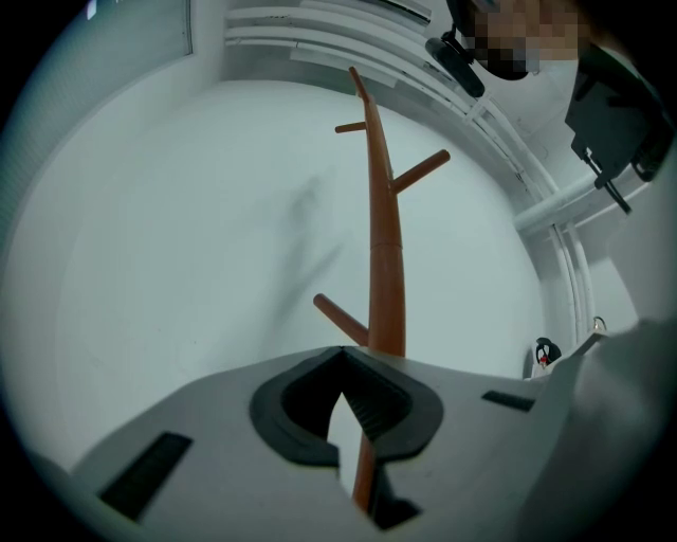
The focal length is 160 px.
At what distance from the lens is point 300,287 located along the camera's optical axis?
35.2cm

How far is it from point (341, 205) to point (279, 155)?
283 millimetres

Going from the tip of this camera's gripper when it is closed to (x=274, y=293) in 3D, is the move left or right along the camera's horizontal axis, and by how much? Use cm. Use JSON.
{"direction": "left", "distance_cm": 15.0}

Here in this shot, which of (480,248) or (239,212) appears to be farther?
(480,248)

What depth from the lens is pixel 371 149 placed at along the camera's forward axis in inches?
7.41

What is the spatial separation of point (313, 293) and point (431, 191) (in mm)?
688

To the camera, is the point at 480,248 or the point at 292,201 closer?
the point at 292,201

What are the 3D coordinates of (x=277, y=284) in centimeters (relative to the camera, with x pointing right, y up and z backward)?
(-13.7, -3.3, -33.9)

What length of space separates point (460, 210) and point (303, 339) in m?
0.90

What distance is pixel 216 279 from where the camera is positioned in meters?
0.30

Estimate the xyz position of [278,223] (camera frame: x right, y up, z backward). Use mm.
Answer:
(-153, 115, -380)

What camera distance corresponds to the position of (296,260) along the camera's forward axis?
0.37 metres

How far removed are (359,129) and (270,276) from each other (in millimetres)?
376

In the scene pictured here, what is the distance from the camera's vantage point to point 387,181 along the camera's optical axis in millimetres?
165

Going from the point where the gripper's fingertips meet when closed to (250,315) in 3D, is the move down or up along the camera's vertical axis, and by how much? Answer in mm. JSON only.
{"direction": "down", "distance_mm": 45}

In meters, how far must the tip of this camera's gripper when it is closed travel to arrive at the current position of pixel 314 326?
0.25

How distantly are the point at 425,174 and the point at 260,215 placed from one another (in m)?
0.37

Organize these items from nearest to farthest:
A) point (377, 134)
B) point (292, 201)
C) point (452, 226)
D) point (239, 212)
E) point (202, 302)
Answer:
point (377, 134) → point (202, 302) → point (239, 212) → point (292, 201) → point (452, 226)

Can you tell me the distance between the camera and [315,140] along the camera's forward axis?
1.697ft

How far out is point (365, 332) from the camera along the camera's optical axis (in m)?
0.15

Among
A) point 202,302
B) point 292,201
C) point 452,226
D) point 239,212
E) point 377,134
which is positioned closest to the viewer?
point 377,134

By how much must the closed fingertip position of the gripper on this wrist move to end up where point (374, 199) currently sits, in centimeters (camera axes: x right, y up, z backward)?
(3.0, 12.9, -5.1)

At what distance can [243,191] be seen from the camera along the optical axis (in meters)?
0.38

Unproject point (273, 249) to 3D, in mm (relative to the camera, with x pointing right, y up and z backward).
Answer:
(-155, 47, -357)

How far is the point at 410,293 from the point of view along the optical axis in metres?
0.44

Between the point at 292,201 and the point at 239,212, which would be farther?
the point at 292,201

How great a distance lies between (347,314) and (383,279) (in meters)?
0.06
